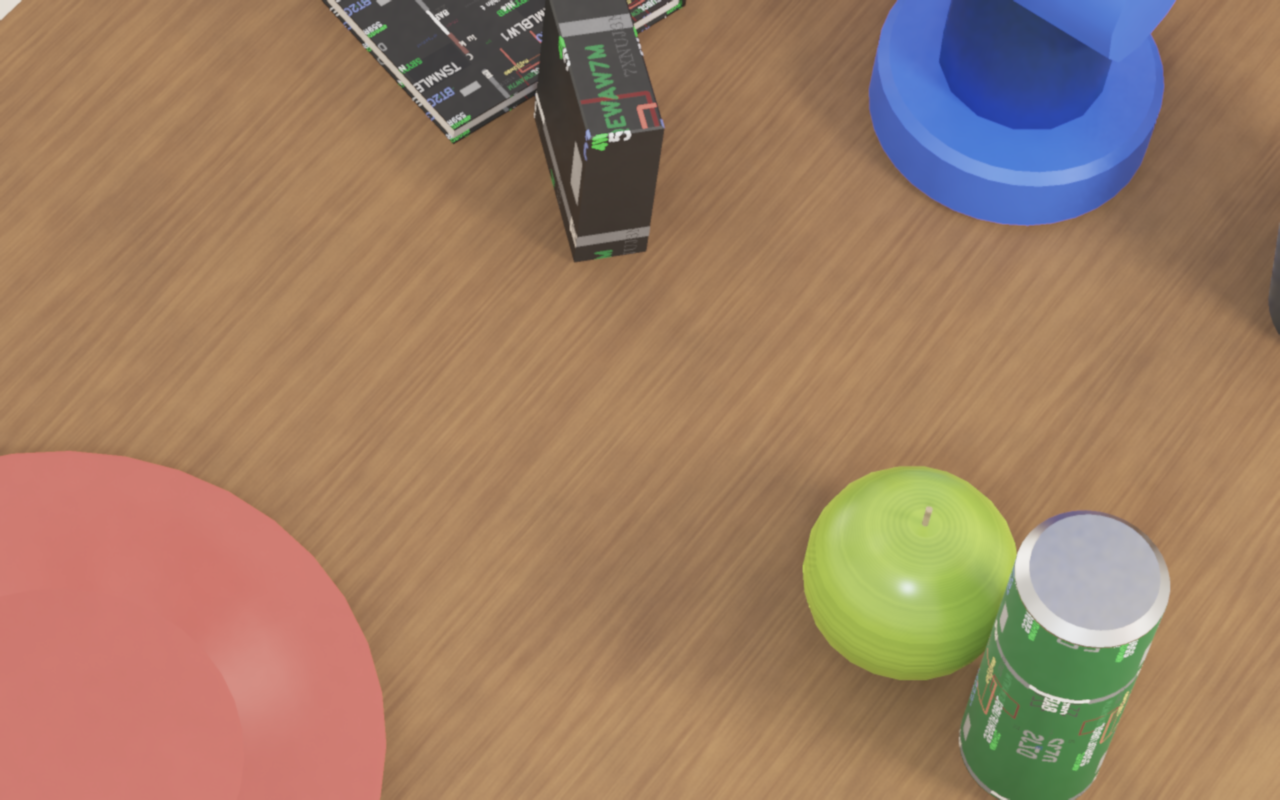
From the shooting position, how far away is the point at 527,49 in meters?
1.547

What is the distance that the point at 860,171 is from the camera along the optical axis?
154.1 centimetres

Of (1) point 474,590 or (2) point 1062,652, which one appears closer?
(2) point 1062,652

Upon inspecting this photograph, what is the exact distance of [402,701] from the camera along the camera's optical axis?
1398 mm

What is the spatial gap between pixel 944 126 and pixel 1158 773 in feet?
0.904

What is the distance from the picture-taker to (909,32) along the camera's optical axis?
153.6cm

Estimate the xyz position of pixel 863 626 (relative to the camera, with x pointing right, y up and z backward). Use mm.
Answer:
(80, -81, -1373)

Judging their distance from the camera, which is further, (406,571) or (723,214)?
(723,214)

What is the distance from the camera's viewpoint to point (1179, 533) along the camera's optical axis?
4.800ft

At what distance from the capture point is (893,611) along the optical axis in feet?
4.482

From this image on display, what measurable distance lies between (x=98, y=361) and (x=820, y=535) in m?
0.290

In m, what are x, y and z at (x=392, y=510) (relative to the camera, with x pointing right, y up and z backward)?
(-0.093, -0.042, -1.440)

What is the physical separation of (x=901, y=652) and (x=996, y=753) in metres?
0.049

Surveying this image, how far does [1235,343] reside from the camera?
151.1 centimetres

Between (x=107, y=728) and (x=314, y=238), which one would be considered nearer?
(x=107, y=728)

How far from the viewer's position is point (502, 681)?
1406 mm

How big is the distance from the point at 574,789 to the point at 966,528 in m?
0.170
